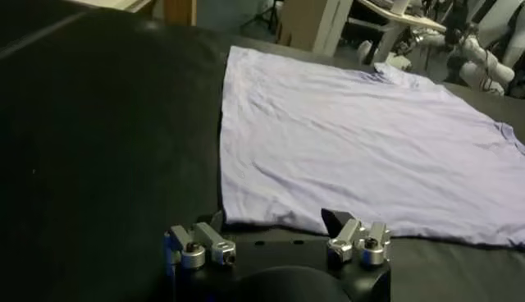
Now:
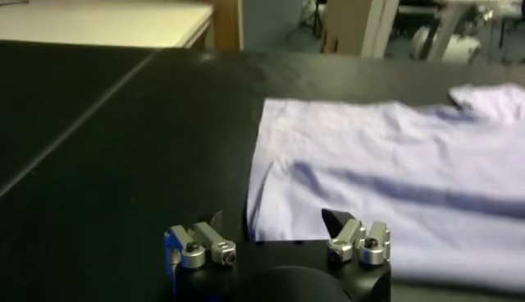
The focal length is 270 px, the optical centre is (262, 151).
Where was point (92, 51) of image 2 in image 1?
out of view
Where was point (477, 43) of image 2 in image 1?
[409, 63]
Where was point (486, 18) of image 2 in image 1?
[417, 40]
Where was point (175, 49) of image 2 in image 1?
[114, 10]
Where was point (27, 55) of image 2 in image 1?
out of view
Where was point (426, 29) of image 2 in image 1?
[370, 43]
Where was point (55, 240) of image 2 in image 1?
out of view
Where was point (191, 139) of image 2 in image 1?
[122, 110]
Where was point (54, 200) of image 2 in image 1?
out of view
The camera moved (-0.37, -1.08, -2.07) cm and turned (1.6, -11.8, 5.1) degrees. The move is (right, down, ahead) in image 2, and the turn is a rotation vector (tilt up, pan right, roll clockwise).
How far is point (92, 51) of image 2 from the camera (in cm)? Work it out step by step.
Same point in image 1: out of view, so can't triangulate
Depth by eye ~ 62.8 cm
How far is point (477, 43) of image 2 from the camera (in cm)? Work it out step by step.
Same point in image 1: (409, 63)
Lens distortion: small
Corrected for the turn = (409, 63) rotated by (-1.6, 11.8, -5.1) degrees = (479, 42)
Disparity in x = 479 - 477 = 2 px, too small to triangulate
Depth by eye ~ 245.4 cm
